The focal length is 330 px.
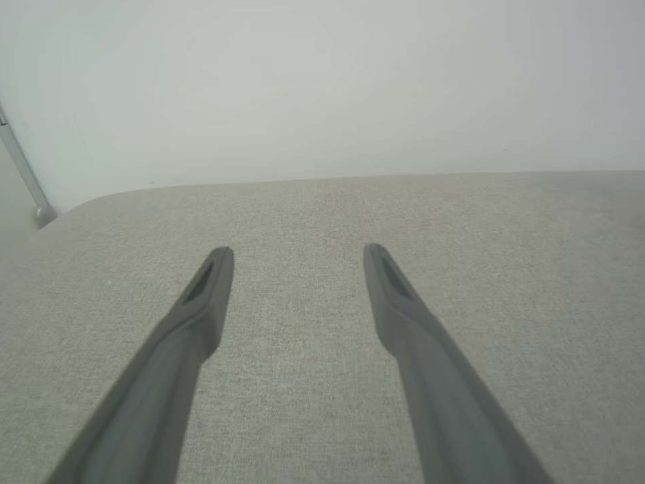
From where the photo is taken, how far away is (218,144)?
678mm

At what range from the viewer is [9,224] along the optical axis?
668 mm

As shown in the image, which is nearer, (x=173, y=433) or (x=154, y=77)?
(x=173, y=433)

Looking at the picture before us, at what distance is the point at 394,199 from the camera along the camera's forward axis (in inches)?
16.30

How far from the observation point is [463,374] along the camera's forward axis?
0.064m

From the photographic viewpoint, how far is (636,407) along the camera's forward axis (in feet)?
0.638

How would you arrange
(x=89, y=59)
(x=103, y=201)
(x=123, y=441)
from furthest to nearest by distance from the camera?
(x=89, y=59), (x=103, y=201), (x=123, y=441)

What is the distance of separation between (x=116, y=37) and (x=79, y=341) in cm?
58.7

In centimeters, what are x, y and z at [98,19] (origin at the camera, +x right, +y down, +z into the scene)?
(-40.4, -40.3, 55.1)

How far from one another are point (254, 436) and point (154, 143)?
667 millimetres

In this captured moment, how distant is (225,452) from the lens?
0.611 ft

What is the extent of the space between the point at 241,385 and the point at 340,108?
0.554 metres

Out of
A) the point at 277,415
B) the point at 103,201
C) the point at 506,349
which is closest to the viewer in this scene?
the point at 277,415

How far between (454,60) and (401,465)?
0.633 meters

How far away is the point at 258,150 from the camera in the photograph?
68.1 centimetres

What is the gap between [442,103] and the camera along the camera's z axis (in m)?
0.621

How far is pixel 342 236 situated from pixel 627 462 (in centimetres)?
25.8

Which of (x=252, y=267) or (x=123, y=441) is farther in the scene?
(x=252, y=267)

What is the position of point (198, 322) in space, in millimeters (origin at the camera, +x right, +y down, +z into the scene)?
(-31, 20, 81)

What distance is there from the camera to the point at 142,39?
0.570 meters

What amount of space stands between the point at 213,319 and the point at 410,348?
50 millimetres

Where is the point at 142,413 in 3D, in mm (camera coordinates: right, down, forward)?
(-34, 32, 61)

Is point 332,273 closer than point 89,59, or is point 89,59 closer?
point 332,273
